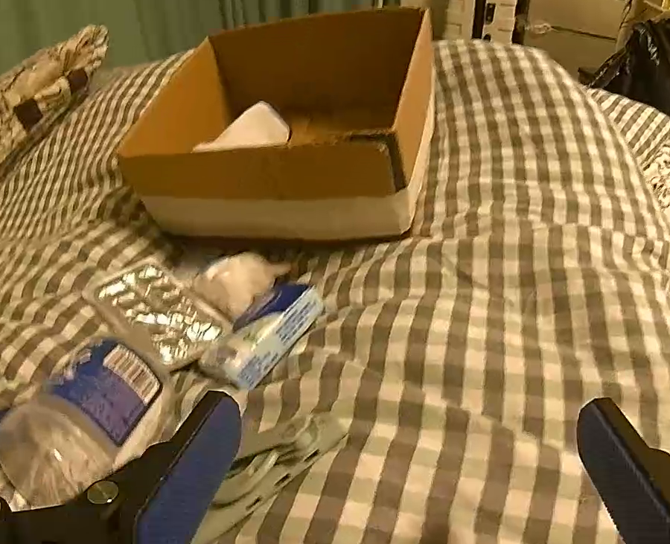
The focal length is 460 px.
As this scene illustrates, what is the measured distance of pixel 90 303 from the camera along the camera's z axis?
0.274 metres

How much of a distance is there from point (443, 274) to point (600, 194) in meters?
0.154

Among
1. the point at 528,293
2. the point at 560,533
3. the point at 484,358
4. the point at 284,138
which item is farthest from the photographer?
the point at 284,138

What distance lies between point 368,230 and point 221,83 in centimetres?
25.0

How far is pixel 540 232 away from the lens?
26.0 centimetres

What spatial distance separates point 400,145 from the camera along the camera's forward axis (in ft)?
0.863

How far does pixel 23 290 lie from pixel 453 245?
11.83 inches

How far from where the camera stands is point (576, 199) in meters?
0.301

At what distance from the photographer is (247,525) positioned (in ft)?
0.488

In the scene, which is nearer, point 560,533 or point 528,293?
point 560,533

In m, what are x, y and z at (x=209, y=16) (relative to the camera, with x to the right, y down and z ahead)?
(-0.660, -1.232, 1.953)

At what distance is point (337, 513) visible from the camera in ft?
0.470

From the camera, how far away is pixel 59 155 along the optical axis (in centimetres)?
47.8

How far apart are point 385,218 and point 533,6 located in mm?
1625

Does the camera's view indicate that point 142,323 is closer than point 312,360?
No

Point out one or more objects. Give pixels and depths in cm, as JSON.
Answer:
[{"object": "checked bed", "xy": [485, 368], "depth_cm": 19.8}]

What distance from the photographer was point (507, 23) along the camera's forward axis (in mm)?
1458

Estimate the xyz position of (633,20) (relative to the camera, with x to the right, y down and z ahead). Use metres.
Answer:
(1.241, -1.112, 1.455)
